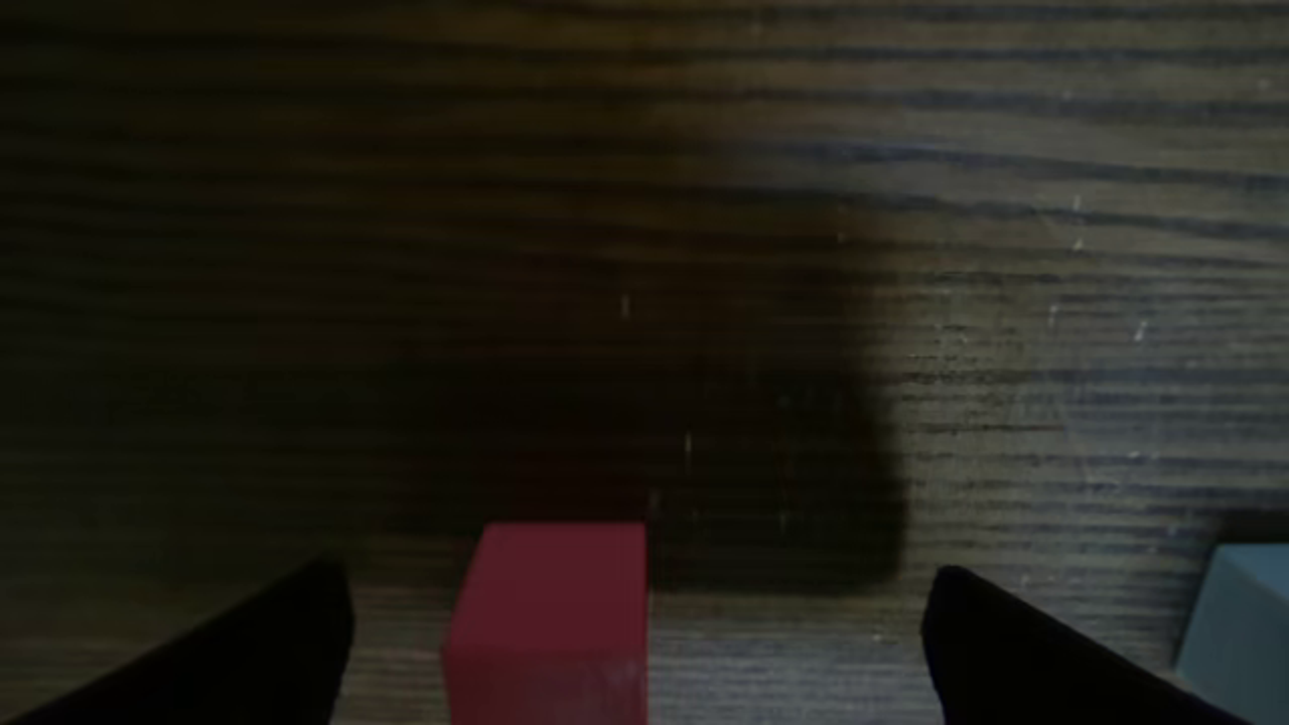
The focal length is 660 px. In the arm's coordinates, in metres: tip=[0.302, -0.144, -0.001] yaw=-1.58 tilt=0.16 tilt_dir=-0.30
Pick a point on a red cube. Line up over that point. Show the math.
Red cube: pixel (546, 613)
Going straight down, the gripper lands at: (631, 605)
Gap right in the picture ≈ -0.012 m
Gap up in the picture ≈ 0.004 m
Picture right, in the arm's axes = (cos(yaw), sin(yaw)) = (cos(-1.58), sin(-1.58)) = (-0.009, -1.000)
Picture up, in the arm's axes = (-sin(yaw), cos(yaw)) = (1.000, -0.009)
Move = gap right × picture right + gap up × picture up = -0.012 × (-0.009, -1.000) + 0.004 × (1.000, -0.009) = (0.004, 0.012) m
Goal = tip + move = (0.302, -0.144) + (0.004, 0.012) = (0.306, -0.132) m
Distance to move = √(0.004² + 0.012²) = 0.013 m
Already lined up (within 0.02 m)? 0.013 < 0.02, so yes
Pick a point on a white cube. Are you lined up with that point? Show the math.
White cube: pixel (1239, 625)
Going straight down, the gripper lands at: (631, 605)
Gap right in the picture ≈ 0.092 m
Gap up in the picture ≈ -0.006 m
Picture right, in the arm's axes = (cos(yaw), sin(yaw)) = (cos(-1.58), sin(-1.58)) = (-0.009, -1.000)
Picture up, in the arm's axes = (-sin(yaw), cos(yaw)) = (1.000, -0.009)
Move = gap right × picture right + gap up × picture up = 0.092 × (-0.009, -1.000) + (-0.006) × (1.000, -0.009) = (-0.007, -0.092) m
Goal = tip + move = (0.302, -0.144) + (-0.007, -0.092) = (0.295, -0.236) m
Distance to move = √((-0.007)² + (-0.092)²) = 0.092 m
Lined up (within 0.02 m)? 0.092 ≥ 0.02, so no
